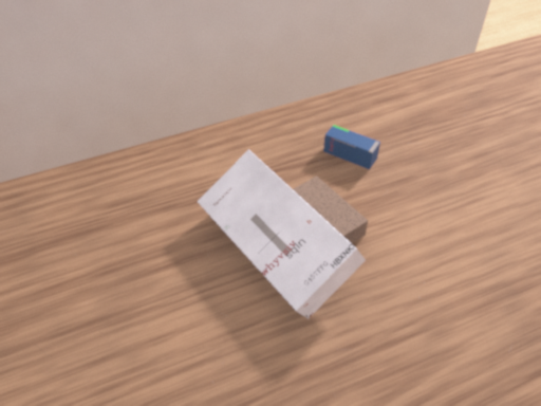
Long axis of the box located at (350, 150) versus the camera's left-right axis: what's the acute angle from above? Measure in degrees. About 31 degrees
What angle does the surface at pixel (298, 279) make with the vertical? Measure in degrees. About 62 degrees
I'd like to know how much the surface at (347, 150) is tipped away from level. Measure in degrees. About 90 degrees
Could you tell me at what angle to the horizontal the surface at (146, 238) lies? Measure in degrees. About 0 degrees
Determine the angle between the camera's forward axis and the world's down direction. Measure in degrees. About 43 degrees
